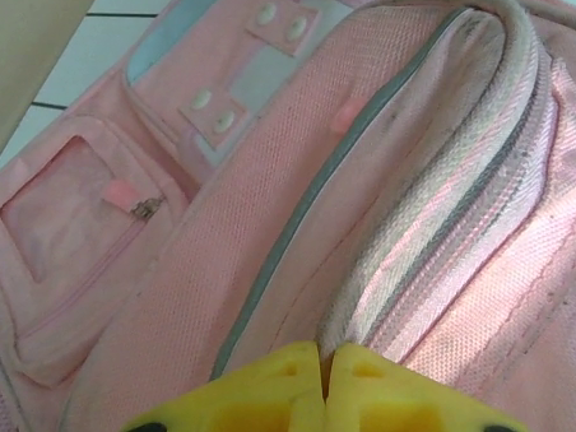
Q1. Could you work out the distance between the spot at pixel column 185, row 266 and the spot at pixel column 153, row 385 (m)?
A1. I get 0.046 m.

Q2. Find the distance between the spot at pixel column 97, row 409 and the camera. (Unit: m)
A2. I'd estimate 0.206 m.

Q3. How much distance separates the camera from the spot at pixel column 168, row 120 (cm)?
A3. Looks like 28.7 cm.

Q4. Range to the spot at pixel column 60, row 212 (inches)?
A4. Close to 12.0 in.

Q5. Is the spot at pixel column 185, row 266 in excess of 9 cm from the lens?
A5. Yes.

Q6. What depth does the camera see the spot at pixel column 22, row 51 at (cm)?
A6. Roughly 45.0 cm from the viewpoint.

